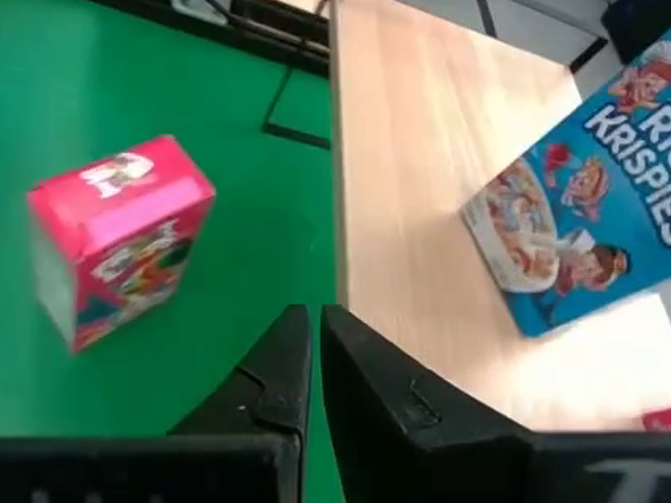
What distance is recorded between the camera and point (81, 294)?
226mm

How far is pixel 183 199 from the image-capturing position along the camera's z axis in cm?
22.9

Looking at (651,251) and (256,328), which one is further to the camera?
(256,328)

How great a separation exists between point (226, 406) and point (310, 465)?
0.924 ft

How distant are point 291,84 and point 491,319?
326 millimetres

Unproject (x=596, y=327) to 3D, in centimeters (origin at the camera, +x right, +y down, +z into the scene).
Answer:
(12.9, 3.8, 27.3)

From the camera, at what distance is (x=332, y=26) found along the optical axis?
31.9cm

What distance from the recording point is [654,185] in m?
0.19

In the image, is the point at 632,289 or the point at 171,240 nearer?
the point at 632,289

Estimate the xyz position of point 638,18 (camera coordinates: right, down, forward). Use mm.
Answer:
(1600, -1245, 2893)

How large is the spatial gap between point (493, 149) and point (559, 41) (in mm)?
2959

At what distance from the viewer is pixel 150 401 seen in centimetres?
29.5

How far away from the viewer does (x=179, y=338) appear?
0.32 m

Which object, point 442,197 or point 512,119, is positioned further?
point 512,119

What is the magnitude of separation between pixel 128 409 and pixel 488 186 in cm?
23.1

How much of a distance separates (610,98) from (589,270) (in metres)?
0.07

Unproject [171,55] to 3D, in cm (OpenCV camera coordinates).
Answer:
(-14.5, -17.3, 43.6)

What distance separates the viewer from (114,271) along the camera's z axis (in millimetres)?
232

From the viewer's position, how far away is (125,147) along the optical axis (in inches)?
14.62

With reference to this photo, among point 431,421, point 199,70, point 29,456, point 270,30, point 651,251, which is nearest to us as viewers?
point 29,456

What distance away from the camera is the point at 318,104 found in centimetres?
48.5

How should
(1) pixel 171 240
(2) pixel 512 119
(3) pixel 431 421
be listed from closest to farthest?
(3) pixel 431 421
(1) pixel 171 240
(2) pixel 512 119

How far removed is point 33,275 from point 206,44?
0.891 ft
